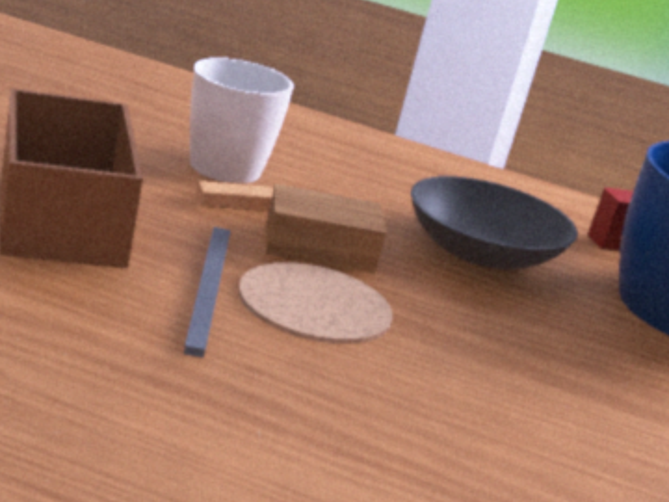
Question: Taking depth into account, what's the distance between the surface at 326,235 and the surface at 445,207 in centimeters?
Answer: approx. 15.8 centimeters

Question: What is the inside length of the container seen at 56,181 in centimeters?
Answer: approx. 13.1 centimeters

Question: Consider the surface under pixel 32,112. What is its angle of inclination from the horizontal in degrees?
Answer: approx. 90°

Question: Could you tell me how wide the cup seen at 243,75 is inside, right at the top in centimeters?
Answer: approx. 7.4 centimeters

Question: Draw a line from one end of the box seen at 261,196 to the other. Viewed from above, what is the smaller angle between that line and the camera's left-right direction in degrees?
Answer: approx. 19°

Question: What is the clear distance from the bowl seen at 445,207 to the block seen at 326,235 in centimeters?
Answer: approx. 2.9 centimeters

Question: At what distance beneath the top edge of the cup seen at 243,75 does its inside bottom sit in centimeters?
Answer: approx. 7.6 centimeters

